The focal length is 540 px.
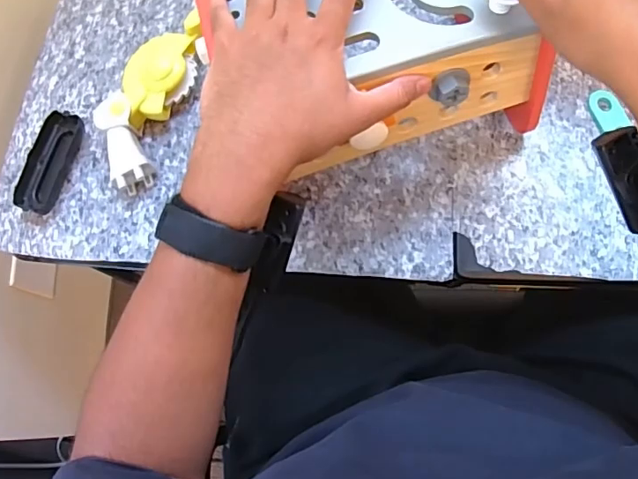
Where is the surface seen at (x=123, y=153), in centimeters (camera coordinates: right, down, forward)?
(-18.4, -7.9, 48.0)

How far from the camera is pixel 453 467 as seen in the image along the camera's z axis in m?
0.26

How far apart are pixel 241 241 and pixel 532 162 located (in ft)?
0.97

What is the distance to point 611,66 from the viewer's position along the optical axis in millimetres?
250

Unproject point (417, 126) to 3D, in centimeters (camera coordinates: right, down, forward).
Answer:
(7.6, -8.7, 40.8)

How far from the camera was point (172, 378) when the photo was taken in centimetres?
31.0

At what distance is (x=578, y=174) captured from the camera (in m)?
0.45

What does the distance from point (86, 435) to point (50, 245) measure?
0.802 feet

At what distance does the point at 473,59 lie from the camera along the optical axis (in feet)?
1.16

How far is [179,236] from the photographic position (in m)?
0.30

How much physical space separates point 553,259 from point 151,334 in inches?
13.15

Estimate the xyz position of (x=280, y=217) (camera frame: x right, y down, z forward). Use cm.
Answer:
(-2.5, -1.4, 34.5)

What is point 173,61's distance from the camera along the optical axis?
0.49 metres

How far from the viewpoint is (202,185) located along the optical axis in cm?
29.7

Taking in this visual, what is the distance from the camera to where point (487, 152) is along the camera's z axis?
0.47 m
